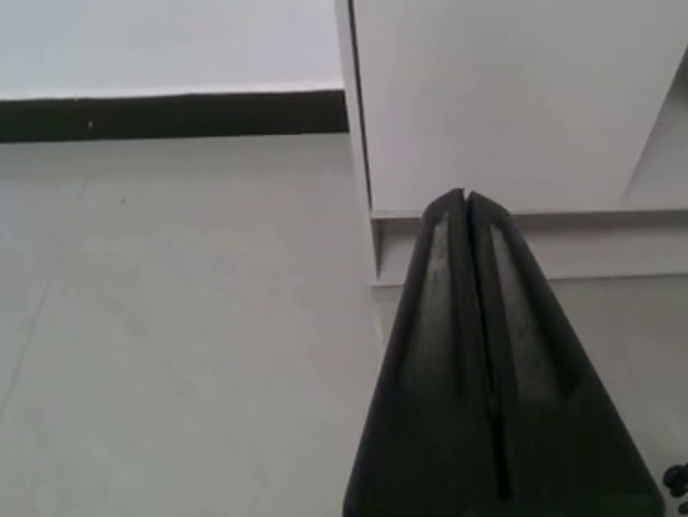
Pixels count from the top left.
Query: From this vantage point, how far off is point (35, 239)? Answer in a sentence.
Result: The camera sees point (35, 239) at a depth of 26.6 in.
Query: Any idea how far point (615, 128) is from point (126, 436)? Answer in a sentence.
Result: The real-world distance between point (615, 128) and point (126, 436) is approximately 18.7 in.
Query: How far away does point (262, 396) sit from the point where this was shot? Answer in a sentence.
Result: The picture puts point (262, 396) at a depth of 22.1 in.
Query: Point (32, 15) or point (652, 23): which one is nearer the camera? Answer in a sentence.
Result: In the comparison between point (32, 15) and point (652, 23), the closer to the camera is point (652, 23).
Query: depth check: point (615, 128) beyond point (126, 436)?
Result: No
Query: I want to know how far point (35, 239) is from point (652, 23). Answer in a sentence.
Result: The segment joining point (35, 239) and point (652, 23) has a length of 24.4 in.
